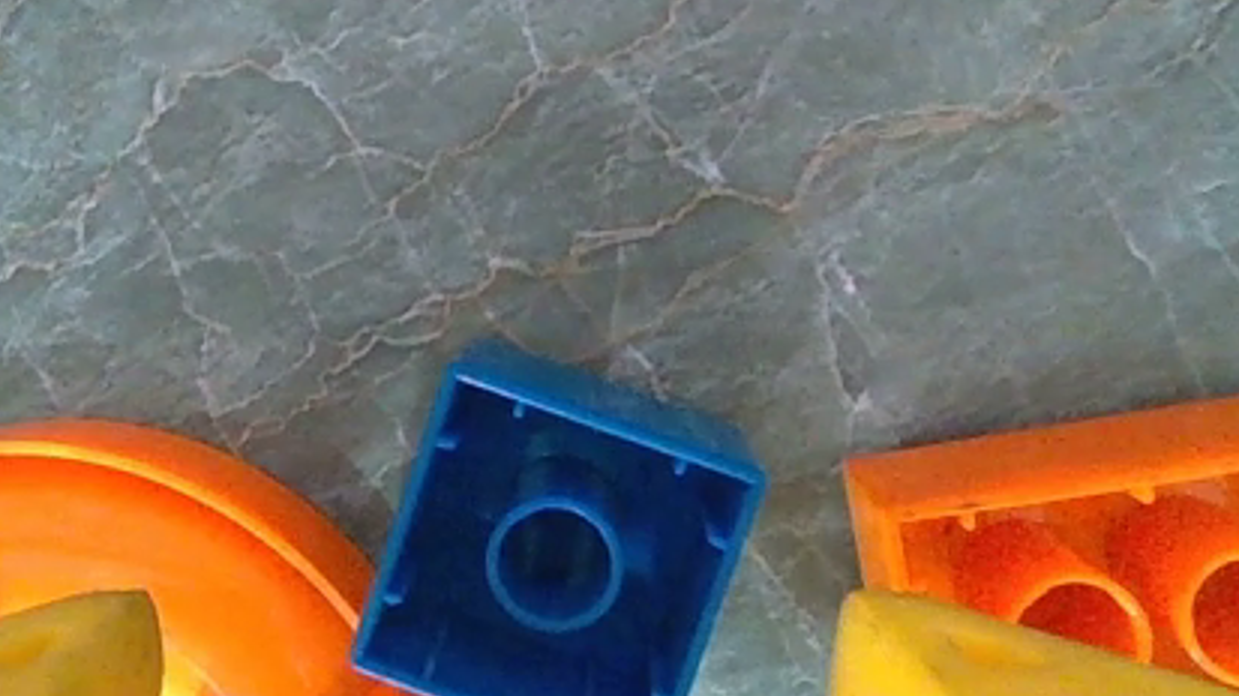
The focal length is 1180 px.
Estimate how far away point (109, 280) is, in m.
0.139
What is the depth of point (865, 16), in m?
0.129
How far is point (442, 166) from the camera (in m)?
0.134
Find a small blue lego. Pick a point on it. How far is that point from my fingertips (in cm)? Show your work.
Where the fingertips would meet: pixel (500, 650), depth ≈ 9.3 cm
Small blue lego: pixel (574, 526), depth ≈ 11.6 cm
Forward = object depth − fingertip depth = 11.6 − 9.3 = 2.3 cm
Right of the fingertips ≈ 0.7 cm
Down from the fingertips ≈ -0.4 cm
Distance = √(forward² + right² + down²) = √(2.3² + 0.7² + (-0.4)²) = 2.4 cm
